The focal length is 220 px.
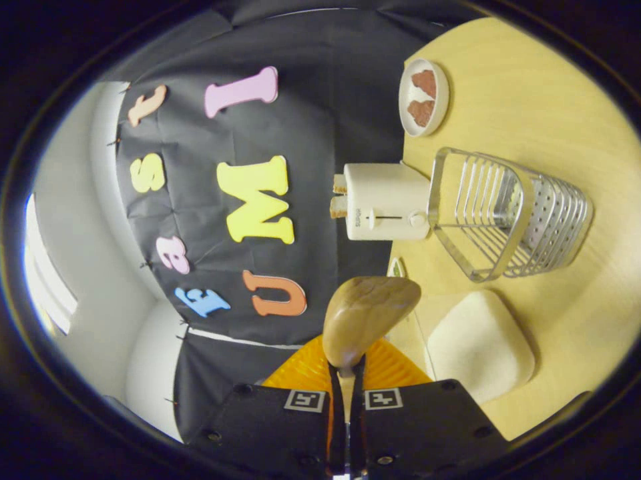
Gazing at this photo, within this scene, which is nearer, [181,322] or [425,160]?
[425,160]

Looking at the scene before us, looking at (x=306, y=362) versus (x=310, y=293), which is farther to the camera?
(x=310, y=293)

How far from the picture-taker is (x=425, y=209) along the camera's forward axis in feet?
1.103

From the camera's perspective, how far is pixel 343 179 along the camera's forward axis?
0.440 m

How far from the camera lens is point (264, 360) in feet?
3.237

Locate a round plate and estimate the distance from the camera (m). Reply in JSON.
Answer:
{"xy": [423, 97], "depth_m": 0.318}

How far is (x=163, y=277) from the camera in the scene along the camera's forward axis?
3.416 ft

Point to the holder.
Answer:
[507,214]

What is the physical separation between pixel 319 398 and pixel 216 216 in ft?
2.891

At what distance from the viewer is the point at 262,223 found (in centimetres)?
78.6

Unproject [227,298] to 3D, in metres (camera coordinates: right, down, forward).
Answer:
(-0.495, 0.340, 1.009)

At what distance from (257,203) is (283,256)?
0.256m

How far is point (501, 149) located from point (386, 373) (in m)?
0.284

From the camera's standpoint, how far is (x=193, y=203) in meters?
0.788

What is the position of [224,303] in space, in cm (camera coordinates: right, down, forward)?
(-53.0, 38.3, 102.8)

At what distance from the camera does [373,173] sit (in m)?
0.375

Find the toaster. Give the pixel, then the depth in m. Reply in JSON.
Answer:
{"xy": [382, 201], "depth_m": 0.341}

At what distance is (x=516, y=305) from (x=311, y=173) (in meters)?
0.644

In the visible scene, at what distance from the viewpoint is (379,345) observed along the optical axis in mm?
112

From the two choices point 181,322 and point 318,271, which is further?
point 181,322
